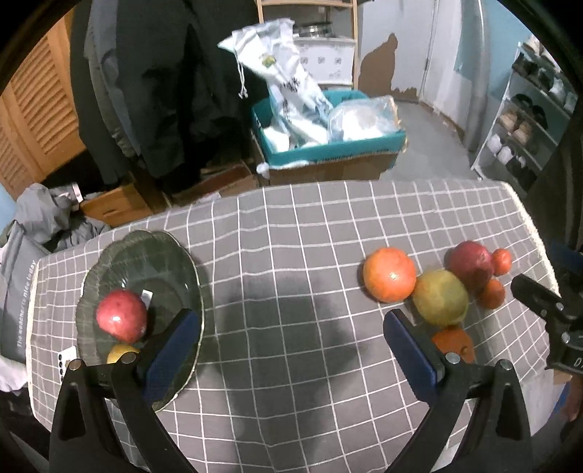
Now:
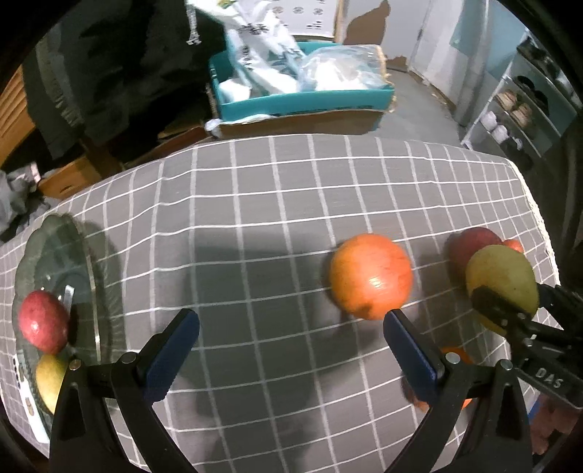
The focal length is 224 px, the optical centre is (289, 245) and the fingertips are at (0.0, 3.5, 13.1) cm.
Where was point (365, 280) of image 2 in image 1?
[386, 277]
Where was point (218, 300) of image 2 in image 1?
[292, 293]
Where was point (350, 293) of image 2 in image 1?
[376, 289]
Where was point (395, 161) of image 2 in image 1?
[405, 198]
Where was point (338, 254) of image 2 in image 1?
[369, 262]
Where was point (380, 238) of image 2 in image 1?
[395, 251]
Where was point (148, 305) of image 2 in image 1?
[238, 298]
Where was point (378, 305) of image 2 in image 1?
[395, 296]
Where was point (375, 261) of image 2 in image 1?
[392, 265]
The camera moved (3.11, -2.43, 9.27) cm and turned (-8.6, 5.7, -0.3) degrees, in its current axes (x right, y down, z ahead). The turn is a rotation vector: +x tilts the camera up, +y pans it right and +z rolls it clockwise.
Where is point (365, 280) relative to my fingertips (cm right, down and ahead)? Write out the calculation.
Same point in image 1: (386, 277)
Lens distortion: small
Without the rotation = (386, 277) rotated by (8.6, -5.7, 0.3) degrees = (360, 243)
Shift in y = 243 - 280 = -37 px
Pixels from centre = 243 - 245 = -2 px
Depth = (focal length * move down - pixels from centre * move ahead) / shift = (224 * (-2.43) - (-2) * 9.27) / (-37) = (-544.32 - (-18.54)) / (-37) = -525.78 / (-37) = 14.2 cm
Right of the camera: about 5.1 cm
Down from the camera: about 2.4 cm
Offset = (right, down, depth) - fingertips = (5.1, 2.4, 14.2) - (0.0, 3.5, 13.1) = (5.1, -1.1, 1.1) cm
Between the fingers? no
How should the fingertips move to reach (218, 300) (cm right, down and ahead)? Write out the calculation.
Same point in image 1: (292, 293)
Lens distortion: small
Without the rotation = (292, 293) rotated by (8.6, -5.7, 0.3) degrees = (270, 259)
Shift in x = 270 - 218 = 52 px
Pixels from centre = 270 - 289 = -19 px
Depth = (focal length * move right - pixels from centre * move ahead) / shift = (224 * 3.11 - (-19) * 9.27) / 52 = (696.64 - (-176.13)) / 52 = 872.77 / 52 = 16.8 cm
Right of the camera: about -5.7 cm
Down from the camera: about 4.4 cm
Offset = (right, down, depth) - fingertips = (-5.7, 4.4, 16.8) - (0.0, 3.5, 13.1) = (-5.7, 0.9, 3.7) cm
Between the fingers? no
